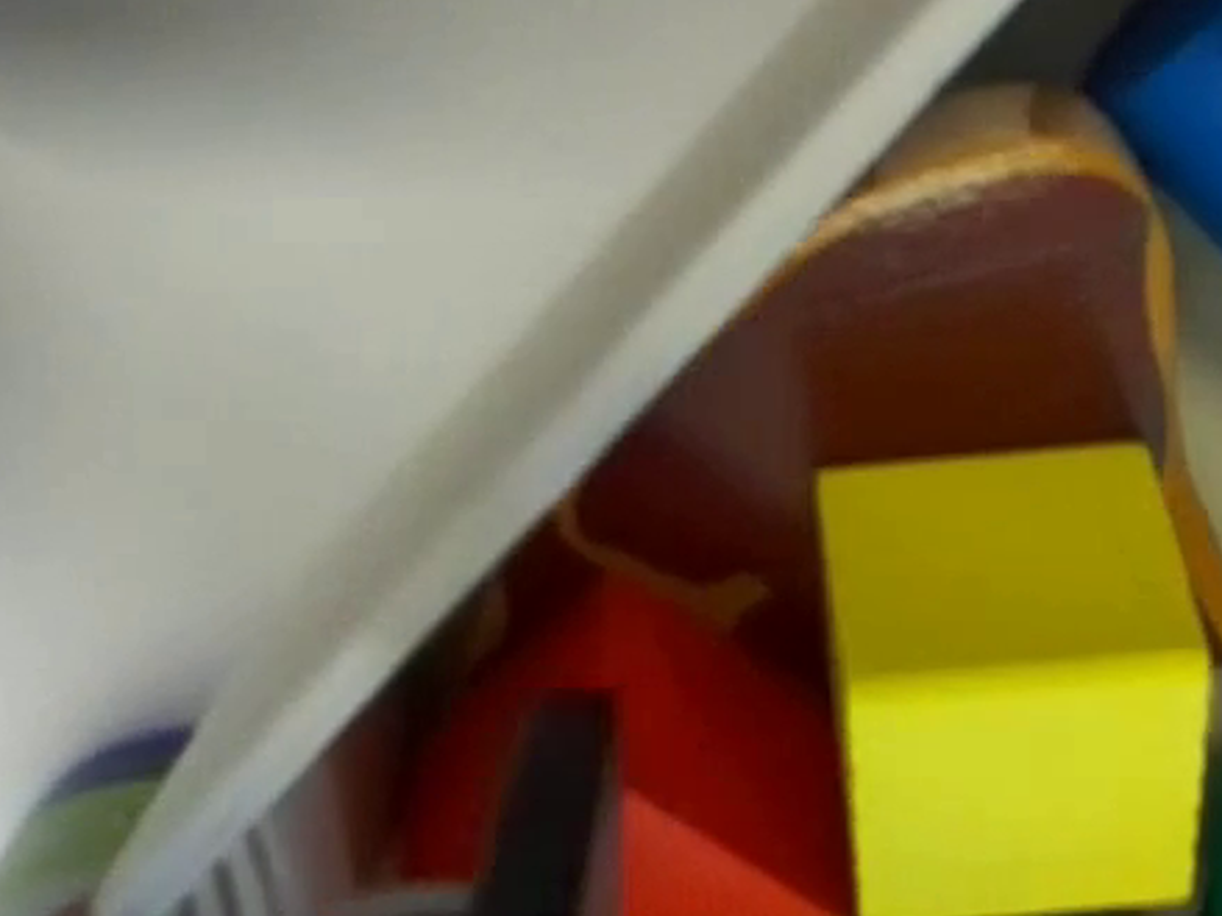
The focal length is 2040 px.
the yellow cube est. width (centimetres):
3.0
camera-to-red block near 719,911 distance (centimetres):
17.9
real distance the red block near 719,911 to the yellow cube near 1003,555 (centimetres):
4.0
